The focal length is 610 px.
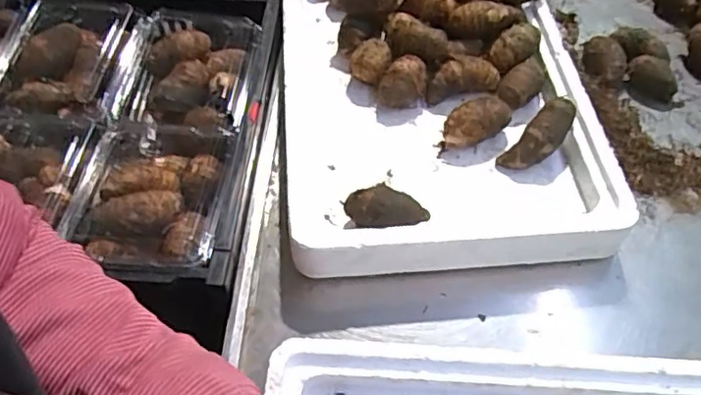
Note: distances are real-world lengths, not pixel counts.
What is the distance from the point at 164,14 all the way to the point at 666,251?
0.619m

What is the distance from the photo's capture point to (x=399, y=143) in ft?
2.001

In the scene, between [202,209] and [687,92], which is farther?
[687,92]

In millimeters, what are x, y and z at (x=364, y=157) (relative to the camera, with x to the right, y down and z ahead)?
(14, -39, 593)

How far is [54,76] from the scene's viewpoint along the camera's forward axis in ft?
2.356

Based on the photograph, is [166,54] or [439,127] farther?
[166,54]

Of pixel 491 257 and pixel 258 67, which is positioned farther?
pixel 258 67

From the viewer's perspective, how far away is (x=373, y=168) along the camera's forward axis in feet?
1.925

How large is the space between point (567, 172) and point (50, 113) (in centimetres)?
54.3

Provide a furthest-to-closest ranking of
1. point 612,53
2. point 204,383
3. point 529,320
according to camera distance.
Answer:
1. point 612,53
2. point 529,320
3. point 204,383

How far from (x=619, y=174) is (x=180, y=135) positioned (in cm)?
44.1

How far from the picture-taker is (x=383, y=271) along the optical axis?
52.2cm

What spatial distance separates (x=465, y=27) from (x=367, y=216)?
26.6 centimetres

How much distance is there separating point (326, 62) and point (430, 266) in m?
0.286

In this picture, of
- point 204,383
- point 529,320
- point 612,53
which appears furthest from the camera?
point 612,53

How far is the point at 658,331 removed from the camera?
50.5cm

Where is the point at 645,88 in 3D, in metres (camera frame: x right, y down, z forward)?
(0.333, -0.123, 0.671)

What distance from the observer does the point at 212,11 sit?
743 millimetres

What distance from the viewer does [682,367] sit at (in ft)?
1.443

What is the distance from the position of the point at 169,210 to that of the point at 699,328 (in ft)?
1.564

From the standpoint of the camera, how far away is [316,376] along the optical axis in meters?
0.454

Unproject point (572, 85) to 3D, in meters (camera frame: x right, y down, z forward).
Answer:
(0.232, -0.116, 0.624)

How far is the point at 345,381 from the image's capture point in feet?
1.500
